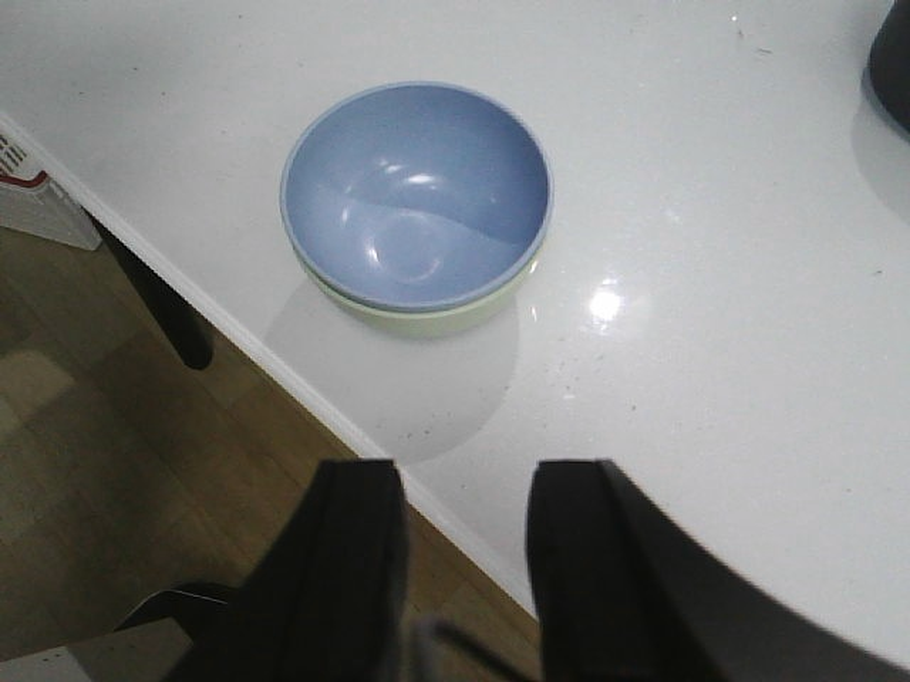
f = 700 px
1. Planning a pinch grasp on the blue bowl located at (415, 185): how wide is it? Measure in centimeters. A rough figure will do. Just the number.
13
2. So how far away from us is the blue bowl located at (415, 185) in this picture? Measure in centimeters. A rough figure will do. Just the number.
40
